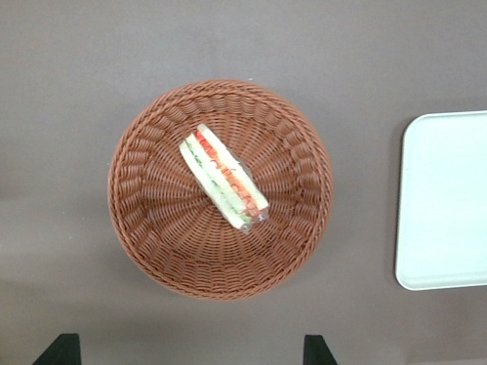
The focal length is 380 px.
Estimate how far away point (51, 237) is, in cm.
55.9
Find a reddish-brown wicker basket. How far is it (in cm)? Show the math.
Location: (169, 227)
Edges: (121, 140), (319, 239)
Size in pixels = sqrt((319 - 121)^2 + (239 - 140)^2) = 221 px
Physical size ≈ 29.0 cm
Depth = focal length * physical size / size in pixels = 380 * 29.0 / 221 = 49.9 cm
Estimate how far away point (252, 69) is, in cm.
50.8
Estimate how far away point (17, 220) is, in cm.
55.2
